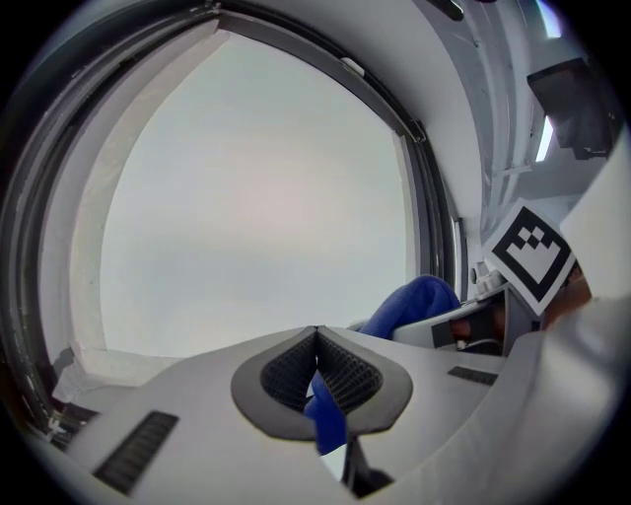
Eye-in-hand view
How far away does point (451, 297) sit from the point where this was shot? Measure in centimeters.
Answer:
11.5
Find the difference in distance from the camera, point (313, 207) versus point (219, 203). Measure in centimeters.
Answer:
8.0
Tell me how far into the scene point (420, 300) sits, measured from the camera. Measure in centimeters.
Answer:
12.5
